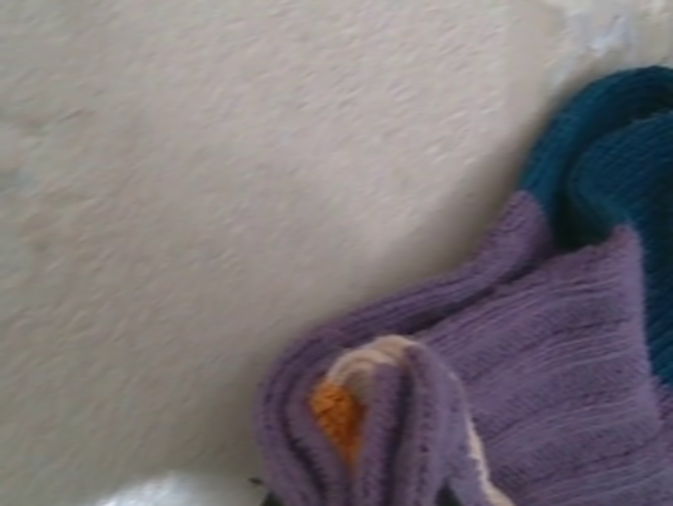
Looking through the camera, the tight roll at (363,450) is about 81 millimetres away.
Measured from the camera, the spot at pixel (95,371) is 96 millimetres away.
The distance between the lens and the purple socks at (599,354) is 109 millimetres.
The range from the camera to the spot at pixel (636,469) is 118 millimetres.
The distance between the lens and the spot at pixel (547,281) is 106 millimetres.
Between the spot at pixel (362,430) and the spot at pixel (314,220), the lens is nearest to the spot at pixel (362,430).
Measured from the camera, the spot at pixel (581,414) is 112 millimetres away.
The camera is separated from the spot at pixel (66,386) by 94 millimetres.
